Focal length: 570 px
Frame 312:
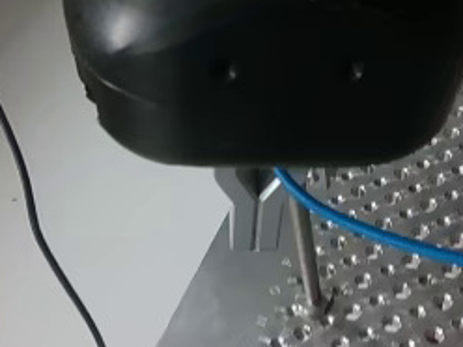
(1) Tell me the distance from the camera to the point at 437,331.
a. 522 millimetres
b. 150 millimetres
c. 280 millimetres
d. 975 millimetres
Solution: c.
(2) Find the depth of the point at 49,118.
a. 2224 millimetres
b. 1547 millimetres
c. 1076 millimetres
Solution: b.
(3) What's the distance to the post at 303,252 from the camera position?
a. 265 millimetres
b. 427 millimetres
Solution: a.
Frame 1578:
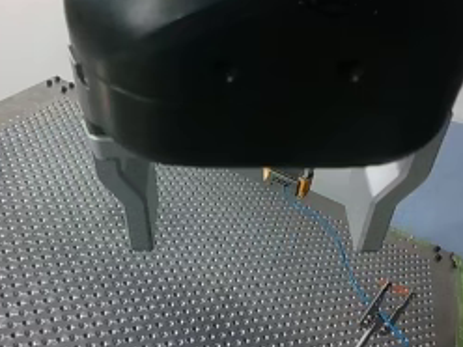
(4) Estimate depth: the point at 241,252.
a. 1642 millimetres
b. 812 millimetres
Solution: b.
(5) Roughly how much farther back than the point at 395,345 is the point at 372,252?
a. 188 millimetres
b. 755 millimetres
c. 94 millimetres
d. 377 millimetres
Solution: a.
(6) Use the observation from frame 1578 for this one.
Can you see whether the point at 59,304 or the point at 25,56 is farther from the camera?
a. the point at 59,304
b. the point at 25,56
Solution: b.
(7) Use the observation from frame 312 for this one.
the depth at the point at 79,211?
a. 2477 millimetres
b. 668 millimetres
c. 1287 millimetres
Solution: c.
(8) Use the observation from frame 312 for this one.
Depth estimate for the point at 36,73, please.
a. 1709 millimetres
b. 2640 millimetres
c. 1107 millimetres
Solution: a.
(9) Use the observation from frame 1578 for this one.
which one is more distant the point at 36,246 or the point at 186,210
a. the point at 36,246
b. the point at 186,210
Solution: b.
